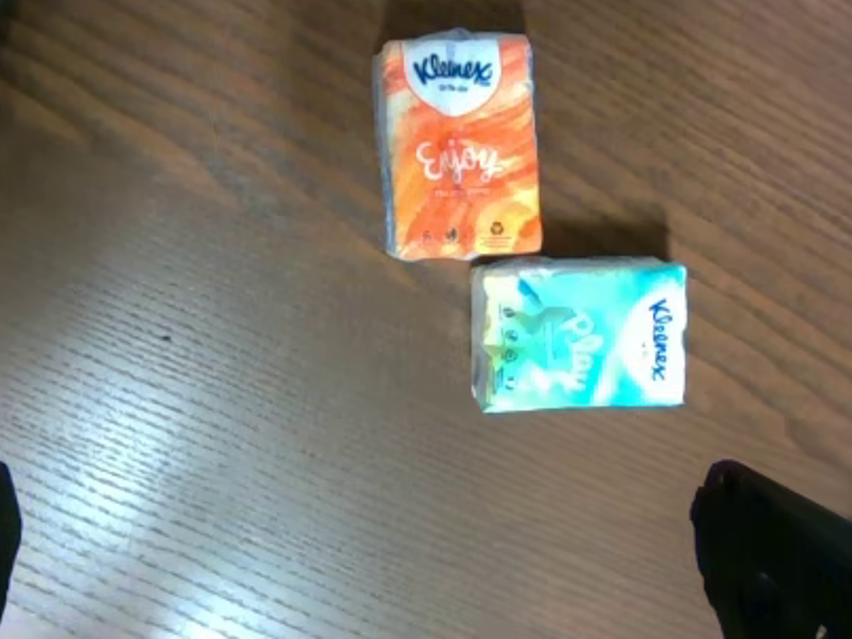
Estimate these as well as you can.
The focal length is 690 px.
Tell me the sideways offset of the pale green packet at (578, 320) relative to the end effector. Answer in a sentence.
That's 7.9 cm to the right.
Which direction, up or down in its own view, must the hand go to point right at the orange Kleenex pack at (455, 77)? Answer in a sentence.
That's a move up.
does the tool need to go right to center on the orange Kleenex pack at (455, 77)
Yes.
What forward advance puts the fingertips level with the pale green packet at (578, 320)? Tell me briefly.
Roughly 13.3 cm.
